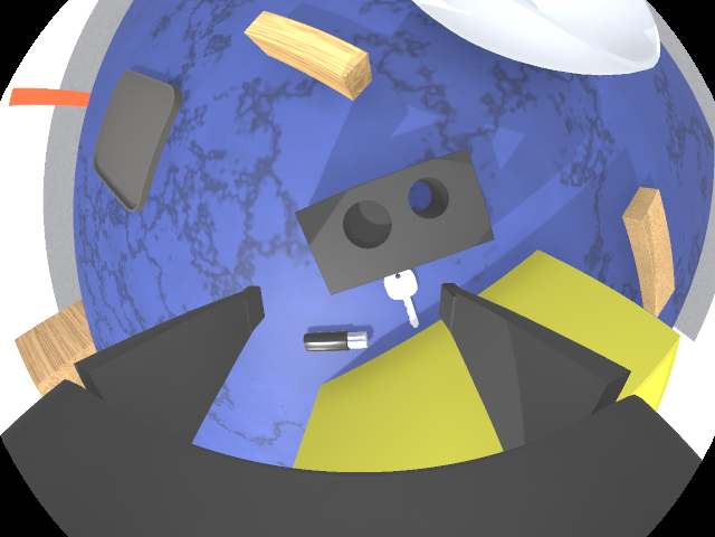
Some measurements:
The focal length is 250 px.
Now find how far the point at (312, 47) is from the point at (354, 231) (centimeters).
11.5 cm
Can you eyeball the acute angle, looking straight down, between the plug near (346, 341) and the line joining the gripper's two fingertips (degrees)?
7 deg
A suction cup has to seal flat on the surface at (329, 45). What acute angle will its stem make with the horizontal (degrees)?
90 deg
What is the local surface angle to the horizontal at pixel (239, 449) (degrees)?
0 deg
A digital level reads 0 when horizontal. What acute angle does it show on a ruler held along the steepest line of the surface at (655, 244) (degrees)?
1 deg
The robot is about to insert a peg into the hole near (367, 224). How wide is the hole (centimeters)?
2.4 cm
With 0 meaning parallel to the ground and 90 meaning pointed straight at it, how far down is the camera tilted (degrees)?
71 deg
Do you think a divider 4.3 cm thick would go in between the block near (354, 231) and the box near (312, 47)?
yes
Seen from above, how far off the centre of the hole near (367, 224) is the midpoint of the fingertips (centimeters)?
4.0 cm
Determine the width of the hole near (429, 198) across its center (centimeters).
2.1 cm
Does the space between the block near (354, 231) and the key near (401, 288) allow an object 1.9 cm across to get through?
no
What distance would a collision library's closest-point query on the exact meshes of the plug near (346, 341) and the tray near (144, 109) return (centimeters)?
21.5 cm
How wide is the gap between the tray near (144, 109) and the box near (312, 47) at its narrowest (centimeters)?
9.4 cm
